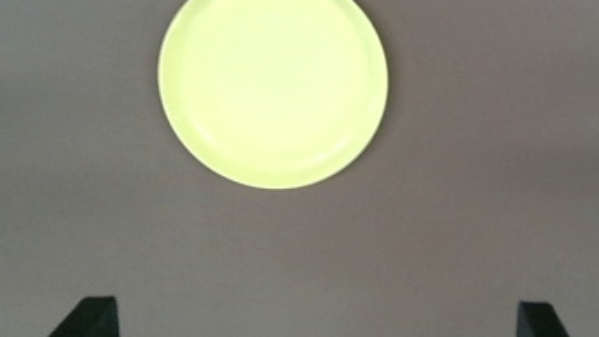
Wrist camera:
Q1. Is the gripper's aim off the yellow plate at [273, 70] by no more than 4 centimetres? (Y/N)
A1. N

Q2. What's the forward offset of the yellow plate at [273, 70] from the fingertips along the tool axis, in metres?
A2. 0.402

